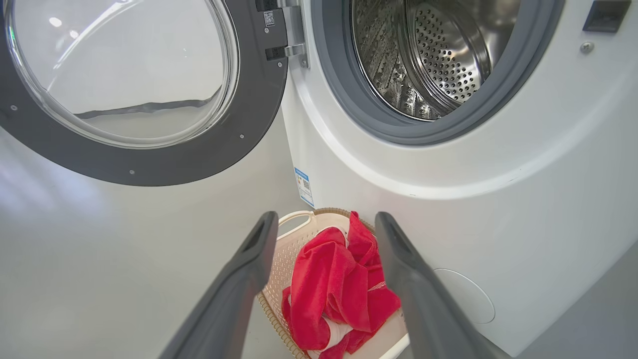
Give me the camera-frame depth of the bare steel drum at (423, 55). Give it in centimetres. 57.4 centimetres
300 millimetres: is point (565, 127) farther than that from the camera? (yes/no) no
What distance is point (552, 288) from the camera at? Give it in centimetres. 25.1 centimetres
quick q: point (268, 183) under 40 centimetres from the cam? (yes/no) no
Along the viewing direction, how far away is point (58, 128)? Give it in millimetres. 339 millimetres
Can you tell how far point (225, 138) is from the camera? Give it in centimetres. 44.8 centimetres
